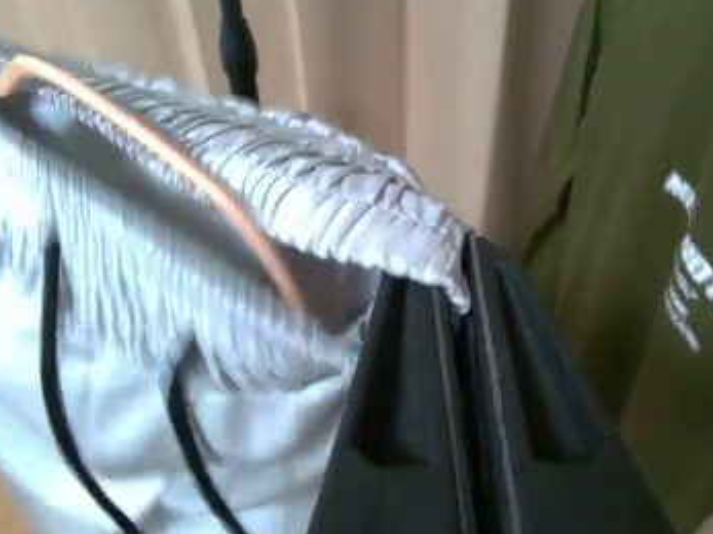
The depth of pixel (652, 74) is 0.458 m.
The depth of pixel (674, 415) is 0.493 m.
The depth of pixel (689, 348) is 0.461 m.
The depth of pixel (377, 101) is 0.850 m.
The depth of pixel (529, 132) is 0.683 m.
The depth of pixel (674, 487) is 0.510 m.
